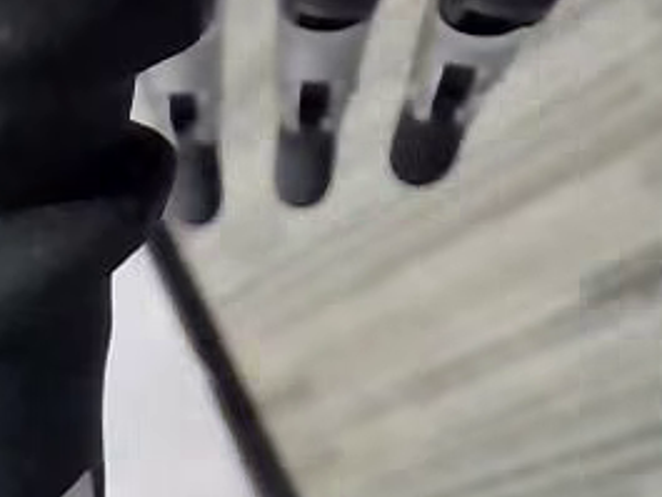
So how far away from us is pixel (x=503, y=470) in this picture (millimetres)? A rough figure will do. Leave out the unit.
638

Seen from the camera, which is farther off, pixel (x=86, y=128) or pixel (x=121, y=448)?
pixel (x=121, y=448)

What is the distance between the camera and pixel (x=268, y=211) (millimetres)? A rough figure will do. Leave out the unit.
720

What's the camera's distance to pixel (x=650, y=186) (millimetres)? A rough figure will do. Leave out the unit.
569

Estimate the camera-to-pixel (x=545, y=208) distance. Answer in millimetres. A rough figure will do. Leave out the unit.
604

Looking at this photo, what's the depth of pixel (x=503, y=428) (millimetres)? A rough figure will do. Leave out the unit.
635

